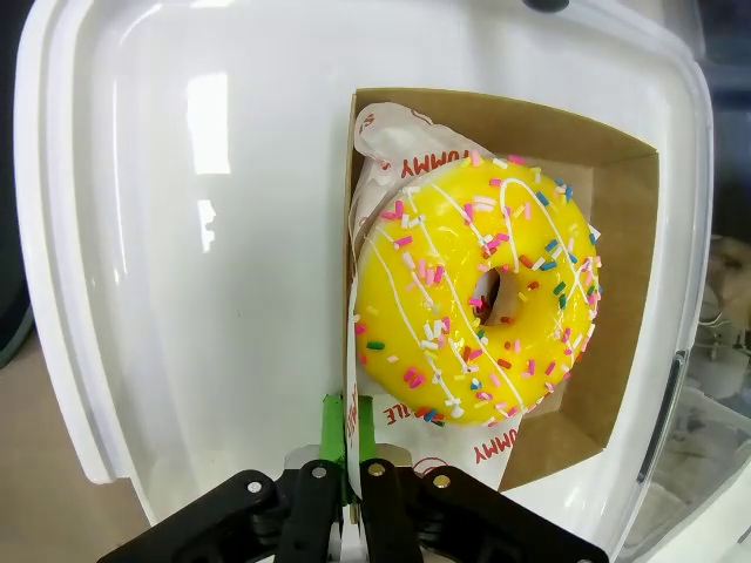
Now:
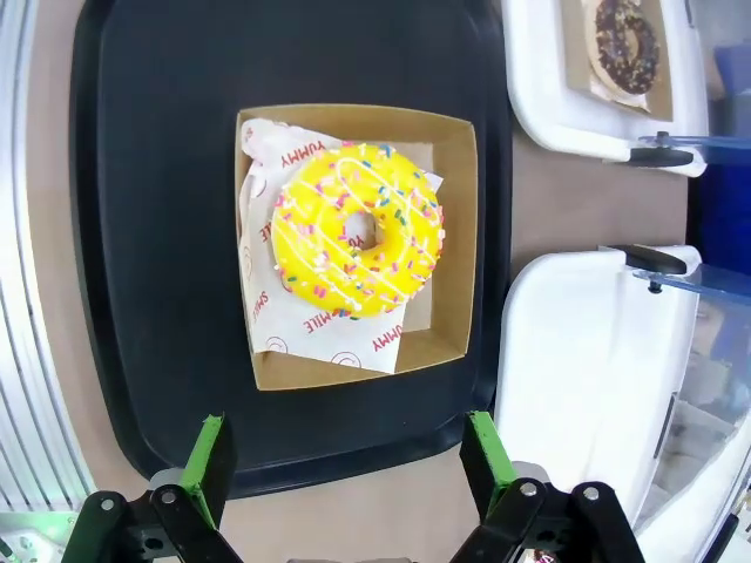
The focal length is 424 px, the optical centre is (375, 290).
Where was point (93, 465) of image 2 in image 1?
out of view
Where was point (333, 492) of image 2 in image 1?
out of view
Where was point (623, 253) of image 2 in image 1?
out of view
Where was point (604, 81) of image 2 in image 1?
out of view
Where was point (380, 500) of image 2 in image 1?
out of view
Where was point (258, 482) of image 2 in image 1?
out of view
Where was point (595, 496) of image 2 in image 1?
on the gripper
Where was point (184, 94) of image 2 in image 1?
out of view
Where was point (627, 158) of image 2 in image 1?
out of view
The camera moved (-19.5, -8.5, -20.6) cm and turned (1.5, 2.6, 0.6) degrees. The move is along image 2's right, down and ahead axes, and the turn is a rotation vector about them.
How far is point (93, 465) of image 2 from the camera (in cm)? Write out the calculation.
In image 1: out of view, so can't triangulate
Depth by eye ≈ 21.9 cm
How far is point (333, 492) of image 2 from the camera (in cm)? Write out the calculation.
In image 1: out of view, so can't triangulate
Depth by eye ≈ 28.8 cm
